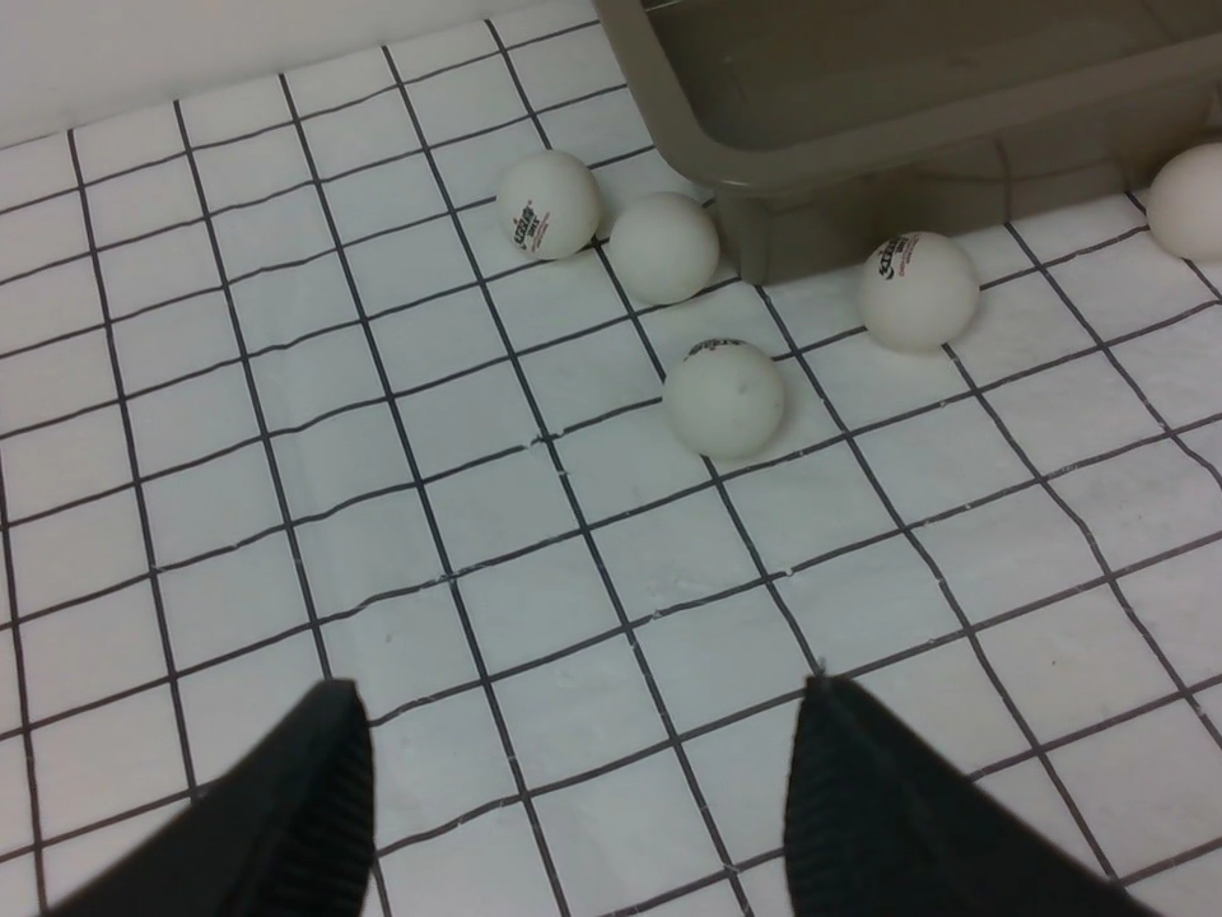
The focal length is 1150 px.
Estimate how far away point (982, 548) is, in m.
0.368
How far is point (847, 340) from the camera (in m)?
0.415
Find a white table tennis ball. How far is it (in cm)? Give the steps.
Location: (919, 275)
Edge pixels: (859, 292), (979, 292)
Size in pixels = 979 − 859 = 120 px
True size ≈ 3.9 cm
Distance from the camera = focal length × true size ÷ size in pixels = 1150 × 3.9 ÷ 120 = 37.4 cm
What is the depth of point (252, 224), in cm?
47.5
